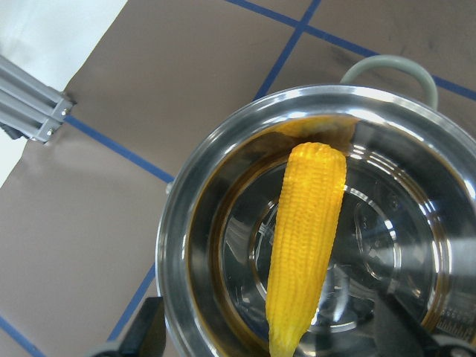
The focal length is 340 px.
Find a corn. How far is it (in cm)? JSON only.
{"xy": [314, 175], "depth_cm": 27.4}
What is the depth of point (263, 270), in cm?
32.3
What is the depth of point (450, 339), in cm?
24.2
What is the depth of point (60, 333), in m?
0.38
